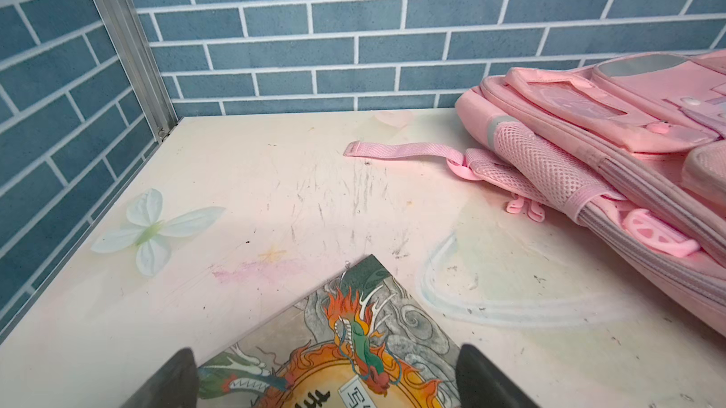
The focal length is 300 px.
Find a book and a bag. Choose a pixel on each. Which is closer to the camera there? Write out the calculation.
Book: pixel (351, 360), depth ~ 19.0 cm
Bag: pixel (629, 142), depth ~ 23.8 cm
Compare the depths: 19.0 < 23.8
Closer: book
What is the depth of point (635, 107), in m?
0.31
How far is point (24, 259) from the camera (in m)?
0.30
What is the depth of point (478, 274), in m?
0.23
